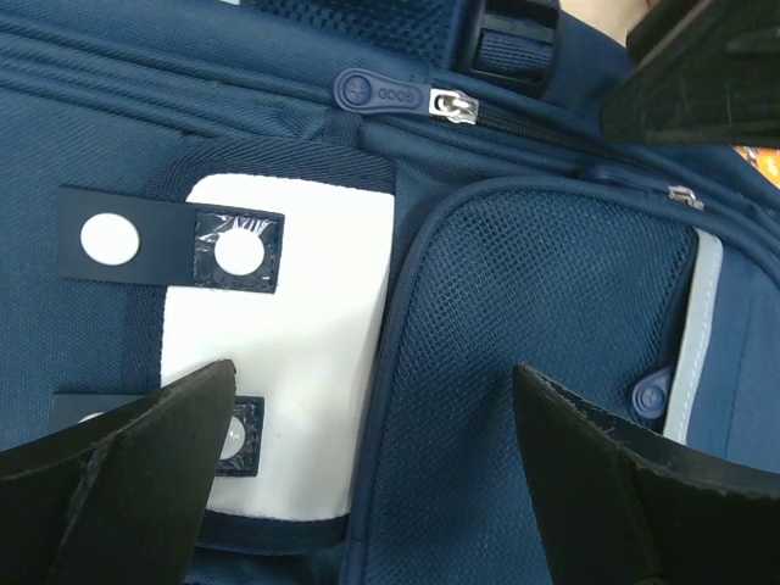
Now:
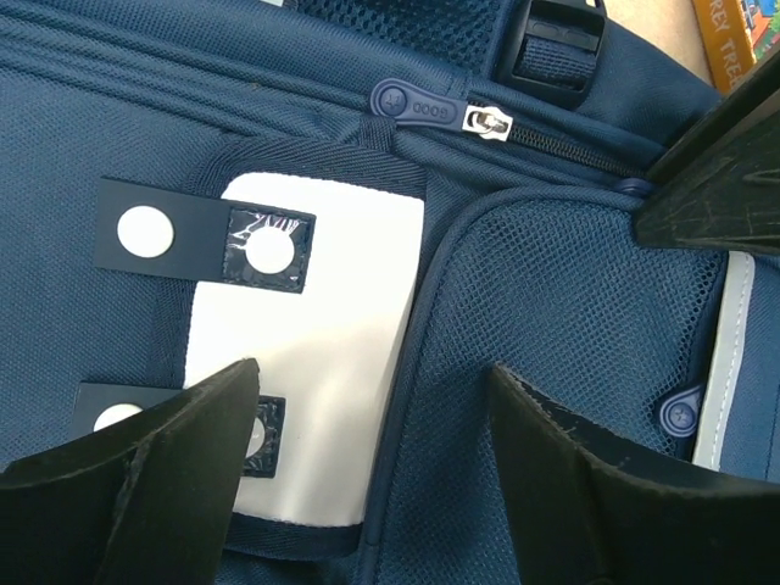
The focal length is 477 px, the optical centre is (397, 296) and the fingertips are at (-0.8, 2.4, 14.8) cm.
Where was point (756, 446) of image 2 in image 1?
[717, 420]
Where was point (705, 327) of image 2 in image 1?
[674, 312]
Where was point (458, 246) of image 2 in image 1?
[434, 242]
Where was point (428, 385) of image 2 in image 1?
[408, 383]
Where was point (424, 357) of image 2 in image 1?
[403, 355]
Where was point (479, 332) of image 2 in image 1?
[458, 328]
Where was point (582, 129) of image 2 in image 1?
[547, 115]
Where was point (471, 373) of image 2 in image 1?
[452, 370]
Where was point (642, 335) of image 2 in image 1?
[617, 321]
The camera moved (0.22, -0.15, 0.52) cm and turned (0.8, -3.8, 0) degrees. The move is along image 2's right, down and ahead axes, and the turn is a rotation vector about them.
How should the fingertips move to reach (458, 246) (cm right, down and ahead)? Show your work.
In image 1: (434, 242)
Lens distortion: small
Without the rotation = (434, 242) rotated by (-0.8, 3.8, 0) degrees = (466, 248)
Disparity in x = 466 − 458 = 8 px, too small to triangulate
Estimated depth ≈ 14.5 cm
Right of the camera = (x − centre x) × depth / focal length = (458 − 397) × 14.5 / 477 = 1.9 cm
Down from the camera = (y − centre y) × depth / focal length = (246 − 296) × 14.5 / 477 = -1.5 cm
From the fingertips = (right, down, depth) − fingertips = (1.9, -1.5, 14.5) − (-0.8, 2.4, 14.8) = (2.7, -3.9, -0.3) cm
Between the fingers? no
